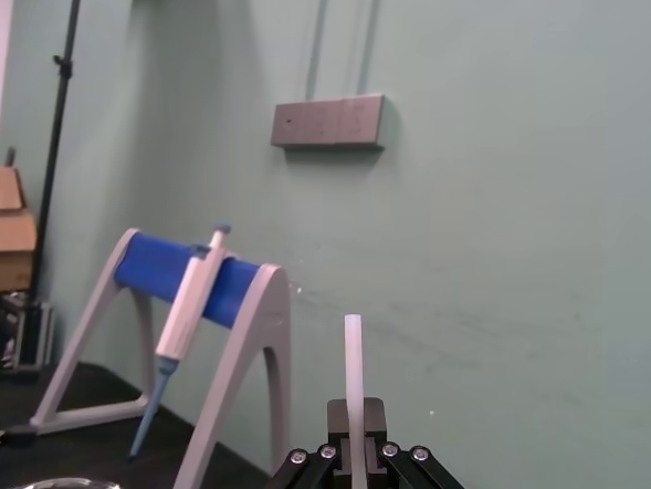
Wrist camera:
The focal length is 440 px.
Estimate the distance that separates the spot at pixel (179, 229) and the spot at pixel (497, 349). Answer in cm. Number only.
86.1

What's the 3D distance the spot at pixel (493, 136) to the spot at pixel (210, 197) in cm? Number only.
69.6

Between the spot at pixel (609, 391) and the spot at pixel (485, 227), how much farther out is the latter in cm? Number only.
12.2

Let me know the depth of the spot at pixel (179, 229). Answer in cm. Number only.
117.3

Estimate the camera's range to the spot at pixel (493, 136). Answer in cm. Number only.
68.0

